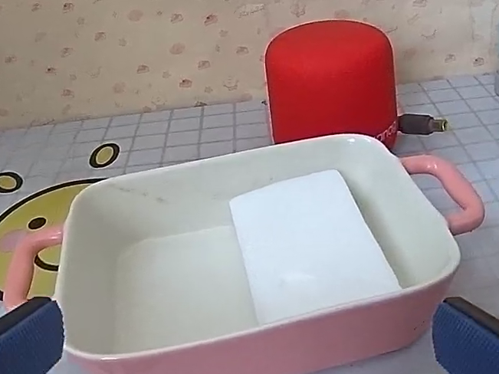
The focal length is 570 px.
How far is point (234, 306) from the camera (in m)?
0.25
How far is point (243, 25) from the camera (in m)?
0.41
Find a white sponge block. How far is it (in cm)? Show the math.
Location: (309, 246)
Opposite edges: (243, 262), (369, 229)
Size in the image = √((369 - 243)² + (262 - 229)²) = 130 px
Real size ≈ 5.7 cm
Distance from the camera = focal length · real size / size in the image = 570 · 5.7 / 130 = 25.0 cm
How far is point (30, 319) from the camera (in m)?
0.12
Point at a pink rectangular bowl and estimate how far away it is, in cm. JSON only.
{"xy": [251, 339], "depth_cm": 18.9}
